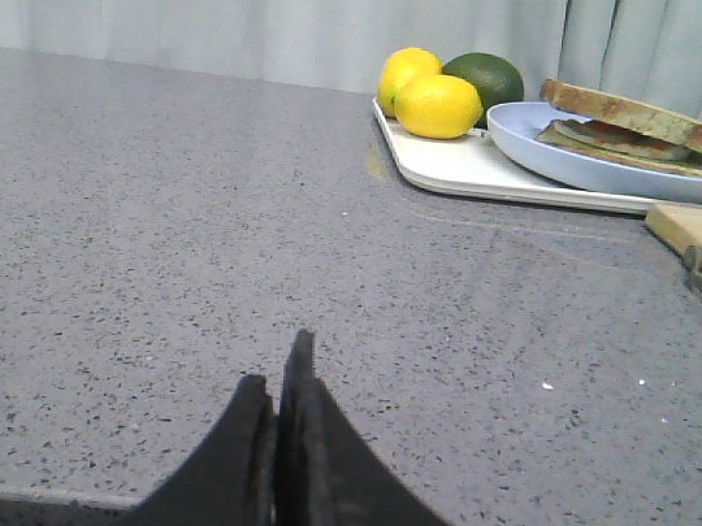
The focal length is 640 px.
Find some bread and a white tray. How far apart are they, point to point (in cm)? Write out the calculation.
Bread: at (653, 121), depth ≈ 47.8 cm
White tray: at (467, 166), depth ≈ 52.1 cm
Gap in the image plane ≈ 12.8 cm
Depth gap = 52.1 − 47.8 = 4.3 cm
Total distance = √(gap in the image plane² + depth gap²) = √(12.8² + 4.3²) = 13.5 cm
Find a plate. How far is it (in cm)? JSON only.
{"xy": [601, 179], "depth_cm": 46.3}
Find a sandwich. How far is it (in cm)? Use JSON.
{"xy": [629, 131], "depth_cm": 50.7}
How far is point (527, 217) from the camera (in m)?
0.437
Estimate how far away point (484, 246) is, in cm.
38.3
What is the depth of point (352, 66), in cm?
75.8
